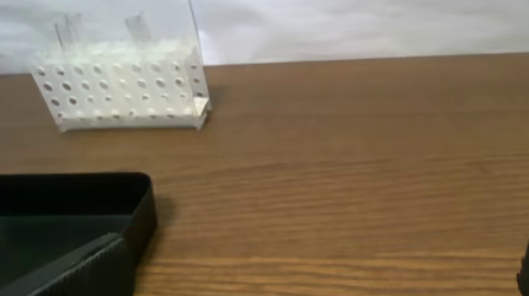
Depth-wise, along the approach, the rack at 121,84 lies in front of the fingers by 35.0 centimeters.
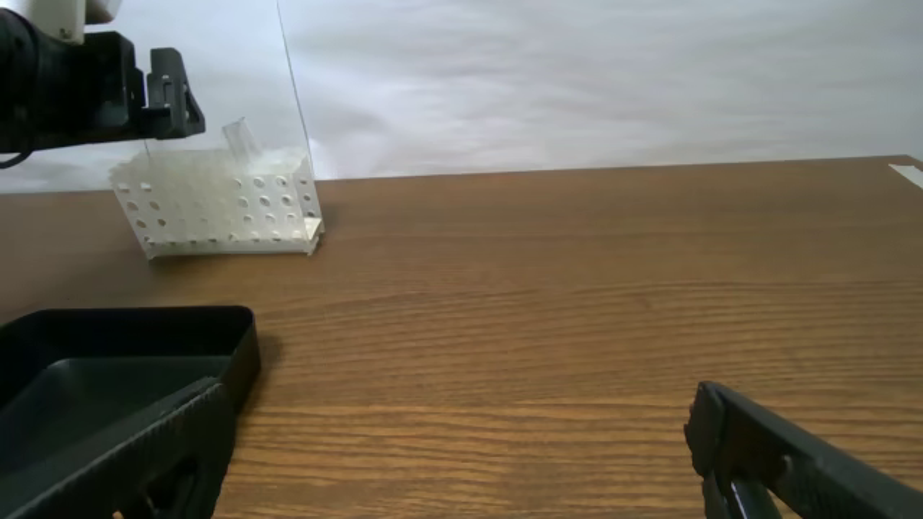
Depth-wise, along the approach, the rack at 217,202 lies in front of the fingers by 35.0 centimeters.
